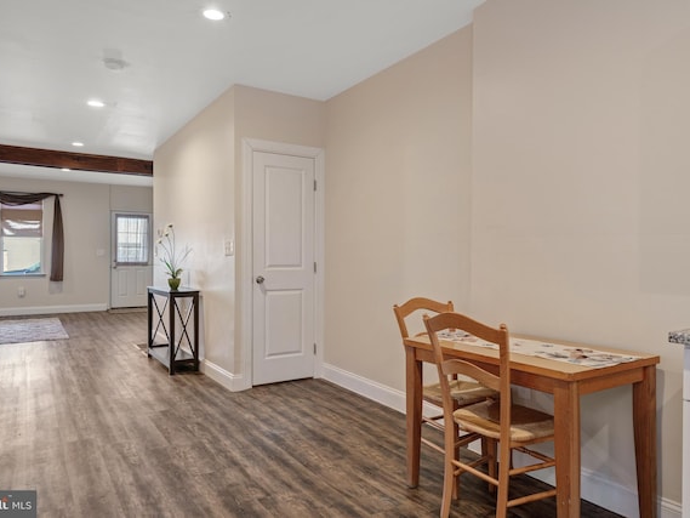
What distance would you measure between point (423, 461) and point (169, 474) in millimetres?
1352

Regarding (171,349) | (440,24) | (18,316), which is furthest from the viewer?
(18,316)

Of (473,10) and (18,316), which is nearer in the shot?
(473,10)

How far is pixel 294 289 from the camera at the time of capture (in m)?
4.27

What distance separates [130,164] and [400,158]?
5321mm

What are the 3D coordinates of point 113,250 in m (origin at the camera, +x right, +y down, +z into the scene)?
(-4.57, -0.17, 9.47)

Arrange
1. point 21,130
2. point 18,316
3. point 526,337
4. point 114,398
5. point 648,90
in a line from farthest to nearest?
1. point 18,316
2. point 21,130
3. point 114,398
4. point 526,337
5. point 648,90

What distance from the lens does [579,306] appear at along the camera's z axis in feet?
7.36

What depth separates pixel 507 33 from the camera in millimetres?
2566

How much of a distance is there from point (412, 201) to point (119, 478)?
2.40m

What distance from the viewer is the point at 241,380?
4008mm

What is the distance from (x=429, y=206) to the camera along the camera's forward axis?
10.5 ft

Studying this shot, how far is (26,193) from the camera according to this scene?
8667 millimetres

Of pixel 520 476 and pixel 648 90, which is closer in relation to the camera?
pixel 648 90

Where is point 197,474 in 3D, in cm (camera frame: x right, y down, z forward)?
(-77, 112, 249)

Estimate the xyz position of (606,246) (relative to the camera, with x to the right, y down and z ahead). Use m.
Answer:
(1.15, -0.05, 2.13)

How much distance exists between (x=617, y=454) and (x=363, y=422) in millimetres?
1575

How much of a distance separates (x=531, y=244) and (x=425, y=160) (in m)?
1.07

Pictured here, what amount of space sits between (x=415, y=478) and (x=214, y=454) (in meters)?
1.17

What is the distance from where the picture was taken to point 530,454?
2072mm

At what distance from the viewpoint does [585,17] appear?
2.22m

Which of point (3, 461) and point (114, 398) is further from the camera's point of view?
point (114, 398)

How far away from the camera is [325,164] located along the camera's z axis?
4374mm
